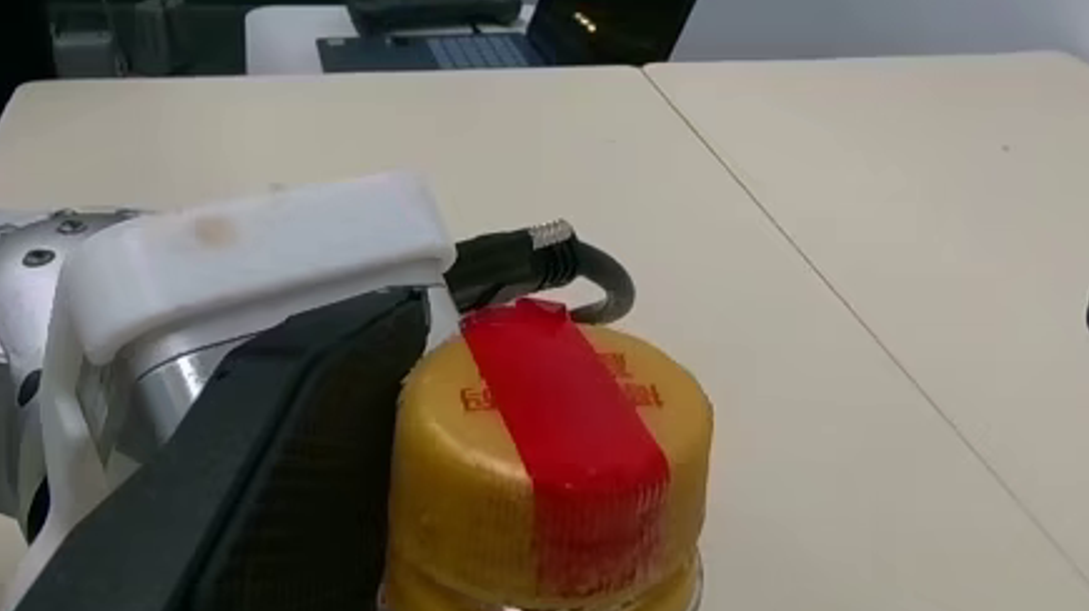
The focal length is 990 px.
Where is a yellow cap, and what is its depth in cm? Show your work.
Position in the image: (552, 454)
Opposite edges: (394, 478), (703, 506)
Size in pixels = sqrt((703 - 394)^2 + (506 - 478)^2) = 310 px
Physical size: about 2.6 cm
Depth = focal length * physical size / size in pixels = 990 * 2.6 / 310 = 8.3 cm
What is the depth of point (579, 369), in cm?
9.1
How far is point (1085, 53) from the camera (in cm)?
81.5
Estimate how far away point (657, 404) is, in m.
0.089
